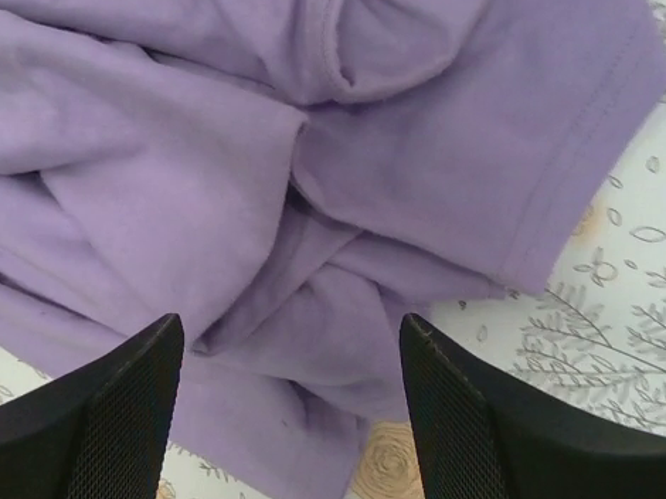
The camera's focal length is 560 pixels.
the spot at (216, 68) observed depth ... 21.0 centimeters
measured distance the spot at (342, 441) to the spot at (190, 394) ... 6.5 centimeters
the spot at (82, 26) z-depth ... 21.0 centimeters
